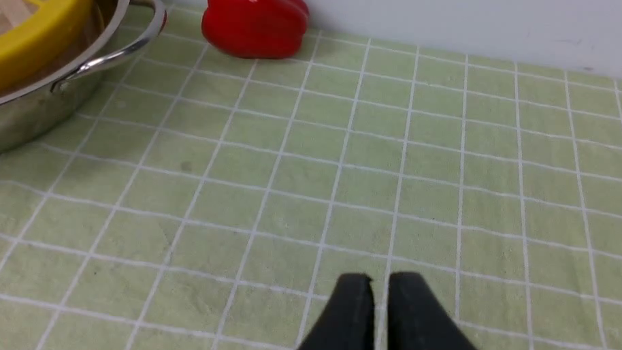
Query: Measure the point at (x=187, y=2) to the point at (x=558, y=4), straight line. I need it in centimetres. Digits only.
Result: 34.7
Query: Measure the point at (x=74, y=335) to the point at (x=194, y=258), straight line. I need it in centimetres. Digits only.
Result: 8.2
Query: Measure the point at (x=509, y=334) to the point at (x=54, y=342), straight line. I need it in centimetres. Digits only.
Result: 27.2
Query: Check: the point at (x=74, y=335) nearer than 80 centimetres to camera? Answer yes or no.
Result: Yes.
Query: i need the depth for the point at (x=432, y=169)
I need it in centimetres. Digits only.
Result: 48.1
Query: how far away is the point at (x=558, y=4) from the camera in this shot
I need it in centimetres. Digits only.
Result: 53.1
